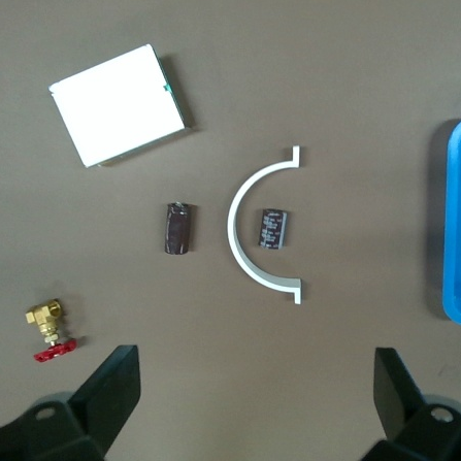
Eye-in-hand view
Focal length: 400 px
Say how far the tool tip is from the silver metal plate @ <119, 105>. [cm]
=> approx 39.1 cm
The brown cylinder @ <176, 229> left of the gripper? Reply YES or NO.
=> YES.
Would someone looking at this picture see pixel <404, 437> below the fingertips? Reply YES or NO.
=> YES.
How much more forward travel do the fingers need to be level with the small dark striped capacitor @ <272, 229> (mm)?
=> Approximately 331 mm.
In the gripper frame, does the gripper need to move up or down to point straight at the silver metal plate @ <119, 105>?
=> Up.
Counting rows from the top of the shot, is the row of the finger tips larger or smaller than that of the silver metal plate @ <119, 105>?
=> Larger.
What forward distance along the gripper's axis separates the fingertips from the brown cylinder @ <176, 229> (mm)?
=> Approx. 335 mm.
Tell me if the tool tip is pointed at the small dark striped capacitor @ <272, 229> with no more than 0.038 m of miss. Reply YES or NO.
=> YES.
